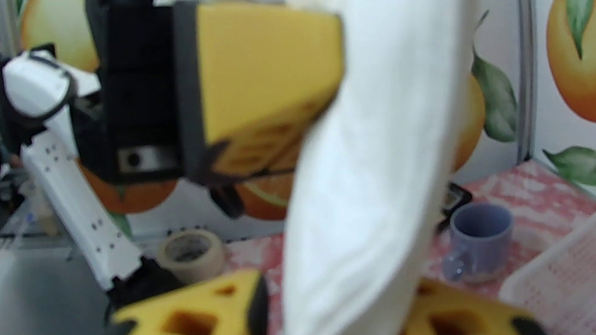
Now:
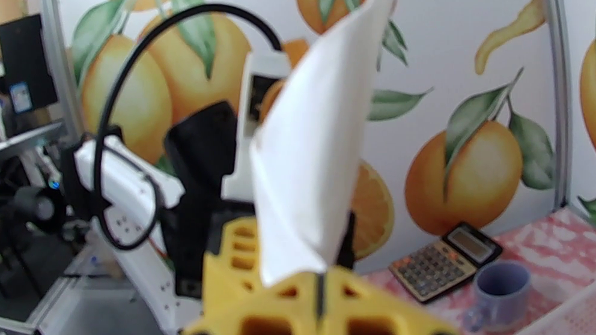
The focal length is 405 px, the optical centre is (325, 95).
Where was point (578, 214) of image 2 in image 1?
[545, 167]
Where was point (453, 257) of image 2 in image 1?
hidden
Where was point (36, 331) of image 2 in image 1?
out of view
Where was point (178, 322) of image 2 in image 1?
[112, 267]
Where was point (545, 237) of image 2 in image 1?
[513, 187]
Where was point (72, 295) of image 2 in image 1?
[6, 256]
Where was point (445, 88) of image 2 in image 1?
hidden
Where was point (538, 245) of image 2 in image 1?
[507, 195]
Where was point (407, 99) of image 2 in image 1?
hidden
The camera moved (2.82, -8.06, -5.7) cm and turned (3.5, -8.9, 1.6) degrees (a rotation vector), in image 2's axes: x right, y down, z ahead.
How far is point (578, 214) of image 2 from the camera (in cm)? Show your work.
Match in image 1: (545, 167)
Lens distortion: too large to triangulate
Depth by eye ≈ 74.8 cm
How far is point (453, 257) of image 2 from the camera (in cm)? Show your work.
Match in image 1: hidden, so can't triangulate
Depth by eye ≈ 68.8 cm
